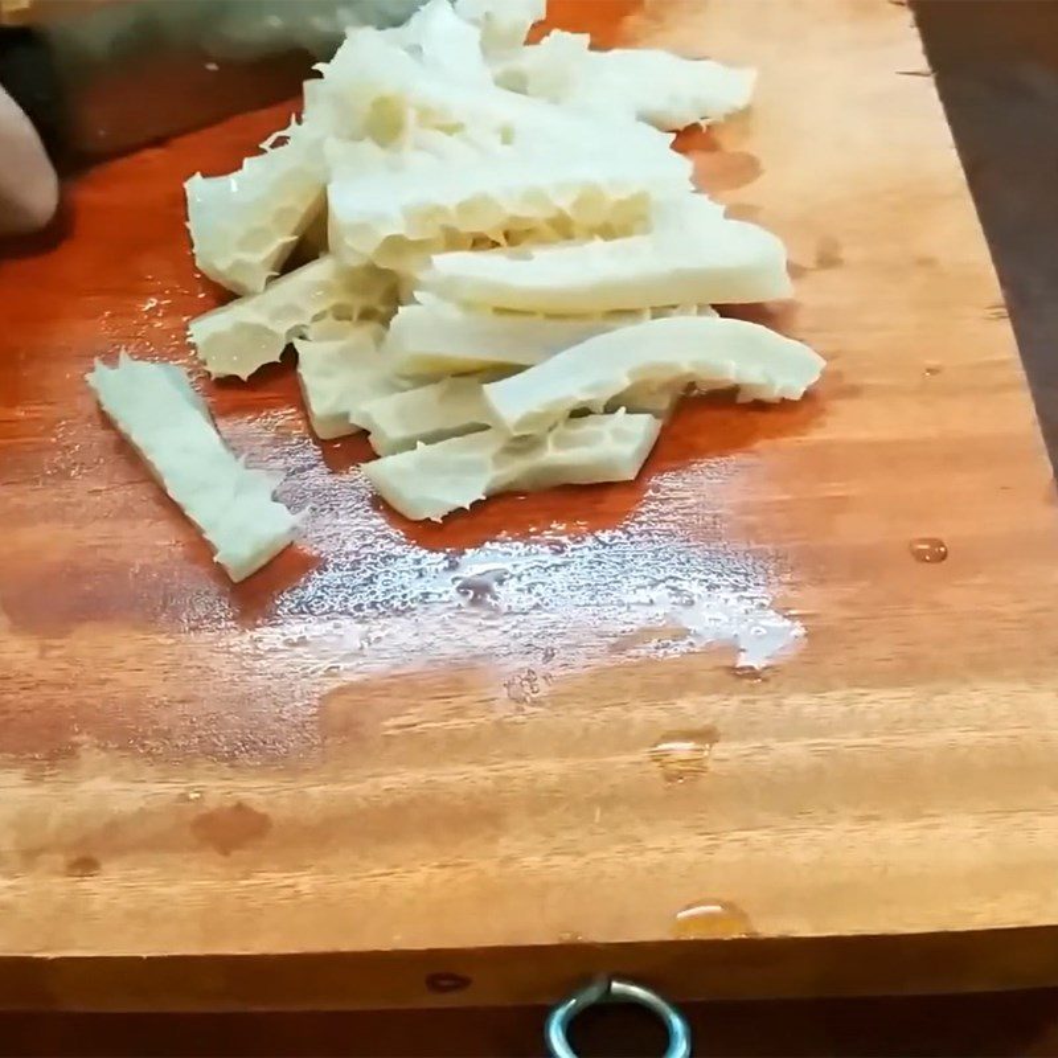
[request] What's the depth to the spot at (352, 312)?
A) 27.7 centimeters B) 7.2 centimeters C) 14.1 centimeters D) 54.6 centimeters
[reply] D
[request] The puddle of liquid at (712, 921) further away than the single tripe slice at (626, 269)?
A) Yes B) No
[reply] B
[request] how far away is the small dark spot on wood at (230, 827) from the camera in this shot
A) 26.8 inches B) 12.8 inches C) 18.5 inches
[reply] C
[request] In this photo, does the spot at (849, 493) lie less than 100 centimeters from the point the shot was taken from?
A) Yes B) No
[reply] A
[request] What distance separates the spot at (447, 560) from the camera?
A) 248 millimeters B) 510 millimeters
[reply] B
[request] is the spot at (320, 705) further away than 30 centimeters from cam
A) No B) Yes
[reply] B
